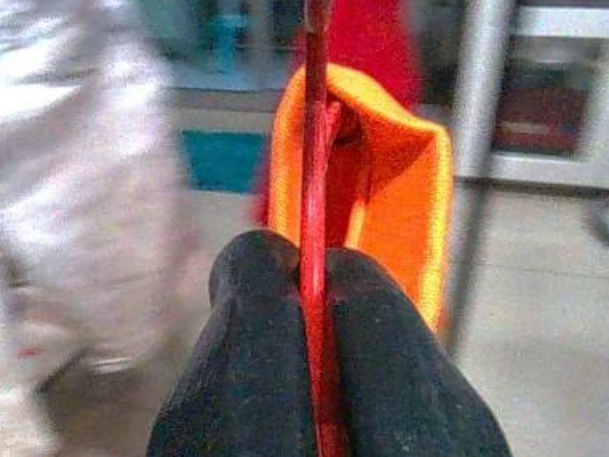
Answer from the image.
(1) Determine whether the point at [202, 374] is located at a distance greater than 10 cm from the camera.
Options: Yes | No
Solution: No
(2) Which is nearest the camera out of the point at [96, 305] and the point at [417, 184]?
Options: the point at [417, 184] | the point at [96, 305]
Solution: the point at [417, 184]
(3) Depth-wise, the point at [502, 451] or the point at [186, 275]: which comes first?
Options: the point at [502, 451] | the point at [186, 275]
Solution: the point at [502, 451]
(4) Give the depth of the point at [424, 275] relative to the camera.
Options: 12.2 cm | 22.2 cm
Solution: 12.2 cm
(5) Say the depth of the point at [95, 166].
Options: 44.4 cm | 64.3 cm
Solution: 64.3 cm
